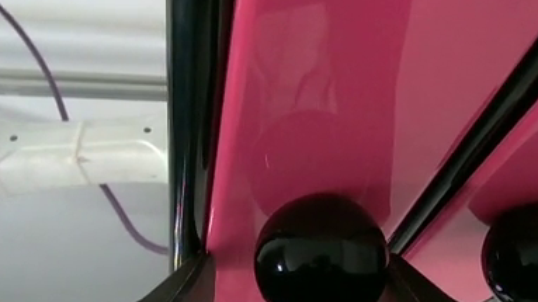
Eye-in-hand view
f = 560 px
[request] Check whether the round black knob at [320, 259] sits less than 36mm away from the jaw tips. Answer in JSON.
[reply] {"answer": true}
